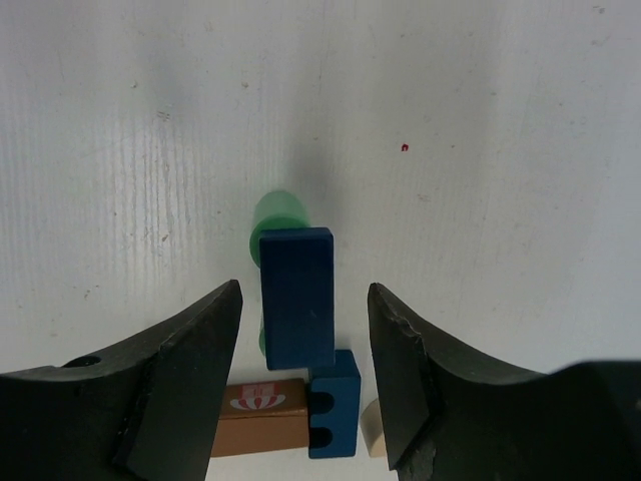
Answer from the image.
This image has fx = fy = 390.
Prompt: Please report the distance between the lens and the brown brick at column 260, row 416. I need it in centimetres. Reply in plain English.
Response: The brown brick at column 260, row 416 lies at roughly 22.9 cm from the camera.

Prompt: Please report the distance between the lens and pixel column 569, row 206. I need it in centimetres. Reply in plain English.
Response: Pixel column 569, row 206 lies at roughly 24.6 cm from the camera.

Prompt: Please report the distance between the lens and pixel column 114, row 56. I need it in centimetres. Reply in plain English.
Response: Pixel column 114, row 56 lies at roughly 19.4 cm from the camera.

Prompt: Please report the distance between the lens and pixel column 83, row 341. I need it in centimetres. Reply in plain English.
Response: Pixel column 83, row 341 lies at roughly 23.4 cm from the camera.

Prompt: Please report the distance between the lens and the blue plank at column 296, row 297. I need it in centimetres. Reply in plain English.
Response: The blue plank at column 296, row 297 lies at roughly 16.1 cm from the camera.

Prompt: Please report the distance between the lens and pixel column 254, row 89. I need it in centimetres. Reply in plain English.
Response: Pixel column 254, row 89 lies at roughly 20.6 cm from the camera.

